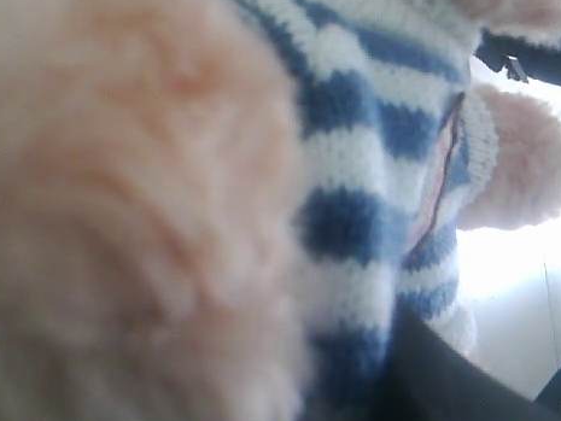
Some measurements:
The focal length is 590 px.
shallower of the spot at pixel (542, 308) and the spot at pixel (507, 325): The spot at pixel (507, 325)
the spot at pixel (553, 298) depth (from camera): 87.7 centimeters
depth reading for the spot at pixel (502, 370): 62.7 centimeters
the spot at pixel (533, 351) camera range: 74.5 centimeters
